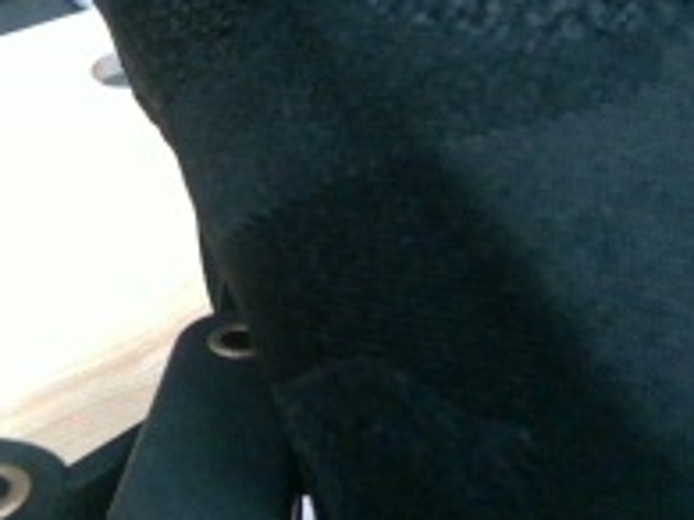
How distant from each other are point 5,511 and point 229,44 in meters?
0.044

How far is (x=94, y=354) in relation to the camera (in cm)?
30.1

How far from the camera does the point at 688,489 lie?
5.4 centimetres

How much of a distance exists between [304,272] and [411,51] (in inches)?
0.81

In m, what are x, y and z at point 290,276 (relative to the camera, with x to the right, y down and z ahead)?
(-0.005, 0.001, 0.068)

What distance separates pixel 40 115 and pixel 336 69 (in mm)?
398

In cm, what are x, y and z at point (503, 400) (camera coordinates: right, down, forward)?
(1.1, 1.0, 5.9)

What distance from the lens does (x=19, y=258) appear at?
0.335 meters

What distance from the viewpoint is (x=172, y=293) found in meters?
0.329

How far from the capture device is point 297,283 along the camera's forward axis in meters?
0.067

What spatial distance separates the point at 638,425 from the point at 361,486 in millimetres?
23

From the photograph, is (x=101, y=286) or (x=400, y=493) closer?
(x=400, y=493)

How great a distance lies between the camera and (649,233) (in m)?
0.056

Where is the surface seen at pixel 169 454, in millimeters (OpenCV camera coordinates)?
(-16, 17, 69)

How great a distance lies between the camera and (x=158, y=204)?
0.370m

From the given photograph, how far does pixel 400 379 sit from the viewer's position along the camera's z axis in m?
0.063

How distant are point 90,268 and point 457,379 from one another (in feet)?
0.985

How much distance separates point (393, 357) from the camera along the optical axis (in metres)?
0.063

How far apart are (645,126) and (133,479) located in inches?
1.95

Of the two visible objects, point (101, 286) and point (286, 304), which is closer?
point (286, 304)
